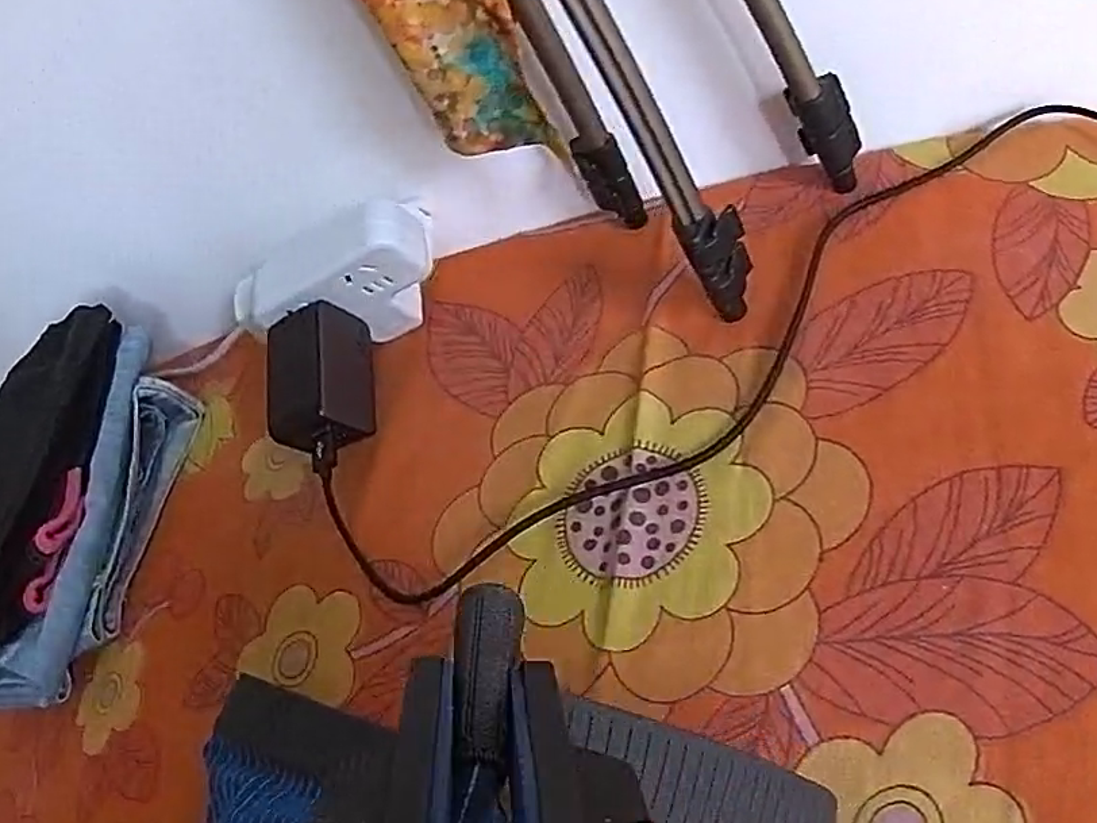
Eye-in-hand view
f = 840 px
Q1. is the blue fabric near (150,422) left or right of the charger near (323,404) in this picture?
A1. left

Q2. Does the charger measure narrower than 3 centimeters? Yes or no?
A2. no

